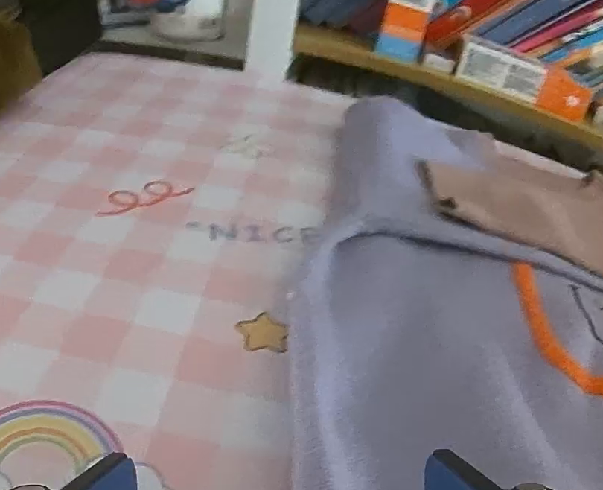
<question>Depth estimate for the surface at x=560, y=269, please. (in cm) Round it. Just the number.</question>
<answer>33</answer>
<question>Of the surface at x=24, y=99 and the surface at x=2, y=405, which has the smaller depth?</question>
<answer>surface at x=2, y=405</answer>
<question>Distance from the surface at x=47, y=137 to the surface at x=24, y=99 in cm? Round it. Just the number.</question>
<answer>8</answer>
<question>The surface at x=572, y=62 and the surface at x=143, y=468: which of them is farther from the lens?</question>
<answer>surface at x=572, y=62</answer>
<question>Let me know the depth of the surface at x=47, y=137. (in cm) Round it. Just the number.</question>
<answer>37</answer>
